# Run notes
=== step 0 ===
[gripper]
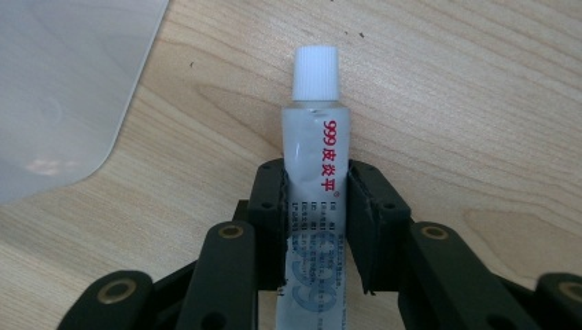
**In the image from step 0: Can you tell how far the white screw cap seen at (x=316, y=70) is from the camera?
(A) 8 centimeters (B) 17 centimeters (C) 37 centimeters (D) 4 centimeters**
A

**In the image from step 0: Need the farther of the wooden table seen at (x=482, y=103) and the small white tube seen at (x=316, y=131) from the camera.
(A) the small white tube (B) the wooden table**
B

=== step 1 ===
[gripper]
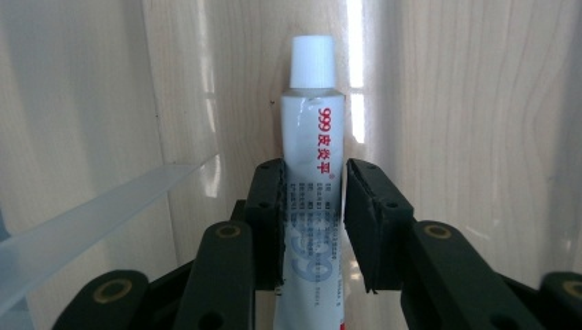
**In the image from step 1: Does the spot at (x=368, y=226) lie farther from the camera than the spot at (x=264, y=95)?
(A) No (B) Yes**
A

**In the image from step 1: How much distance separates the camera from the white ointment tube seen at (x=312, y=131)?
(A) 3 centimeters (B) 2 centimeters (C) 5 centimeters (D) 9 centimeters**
D

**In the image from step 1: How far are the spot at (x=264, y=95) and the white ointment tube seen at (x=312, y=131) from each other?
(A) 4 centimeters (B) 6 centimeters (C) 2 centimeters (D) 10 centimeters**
A

